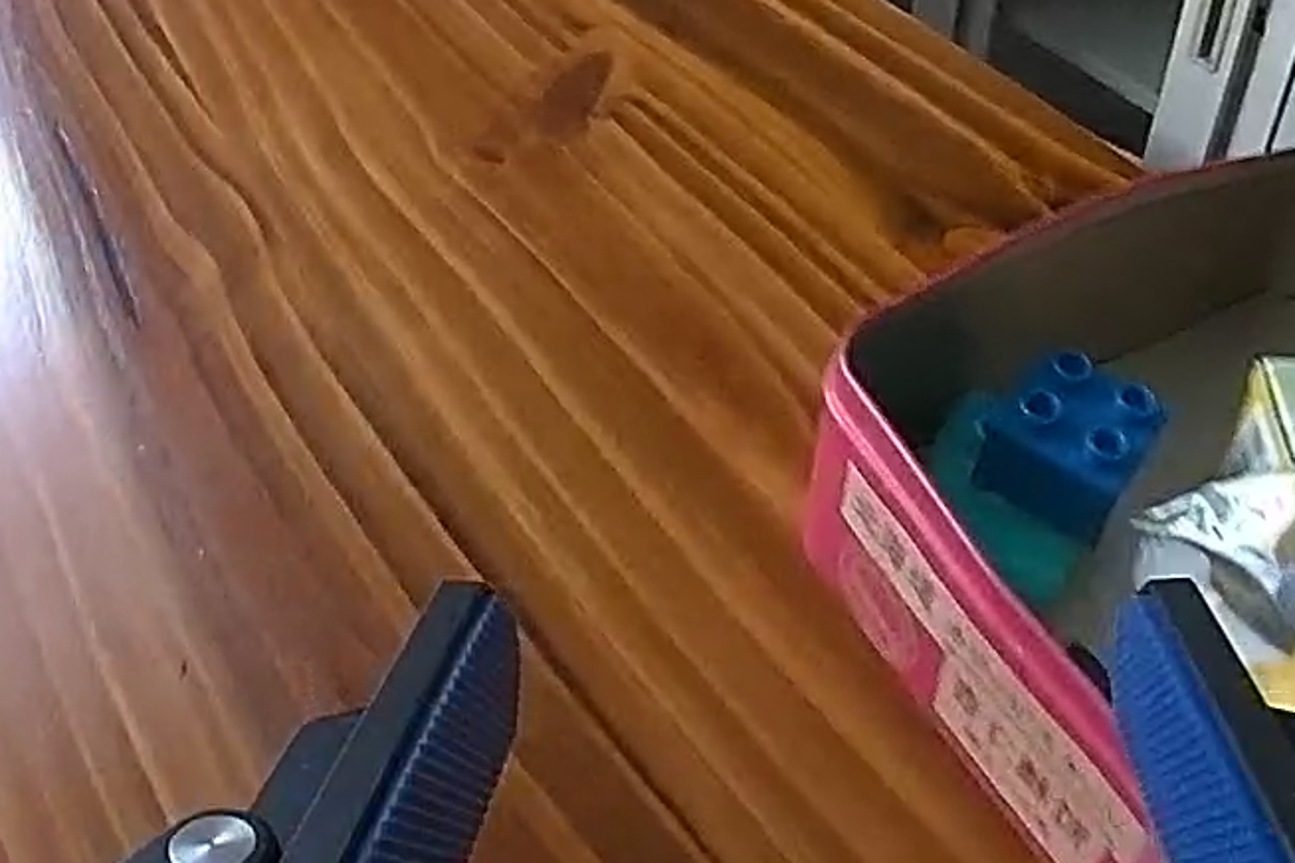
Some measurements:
Q: Which is farther away in this picture, the blue brick at (x=1062, y=446) or the pink tin box at (x=1183, y=276)? Format: JSON
A: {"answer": "pink tin box"}
Q: Before the grasp: does the blue brick at (x=1062, y=446) fit within a 80 mm grip aperture? Format: JSON
A: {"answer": true}
